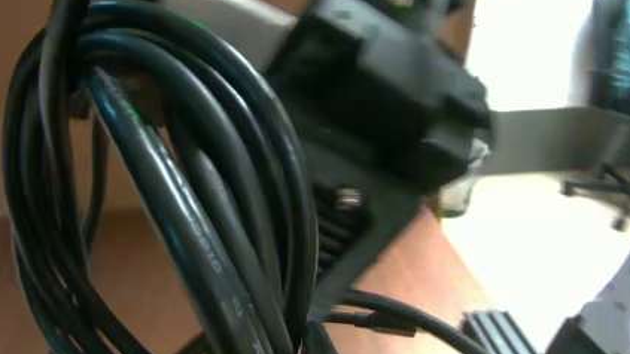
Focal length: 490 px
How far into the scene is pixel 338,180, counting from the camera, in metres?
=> ~0.151 metres
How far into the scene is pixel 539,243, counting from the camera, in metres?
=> ~2.286 metres
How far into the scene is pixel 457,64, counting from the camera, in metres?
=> ~0.147 metres
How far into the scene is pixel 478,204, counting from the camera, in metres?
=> ~2.606 metres
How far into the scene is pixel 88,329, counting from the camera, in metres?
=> ~0.102 metres
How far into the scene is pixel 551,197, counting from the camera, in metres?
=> ~2.681 metres
